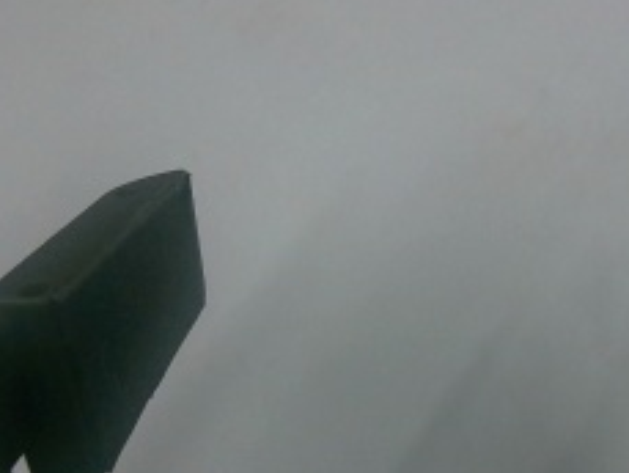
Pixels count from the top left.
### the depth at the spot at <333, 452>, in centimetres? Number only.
14.3

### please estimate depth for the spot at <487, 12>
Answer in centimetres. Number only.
20.9

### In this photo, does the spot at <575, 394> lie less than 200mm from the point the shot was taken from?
Yes.

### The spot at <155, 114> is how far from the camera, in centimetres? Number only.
23.3

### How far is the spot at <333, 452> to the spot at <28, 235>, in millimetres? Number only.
134

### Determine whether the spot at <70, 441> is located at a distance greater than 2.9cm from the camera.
Yes.

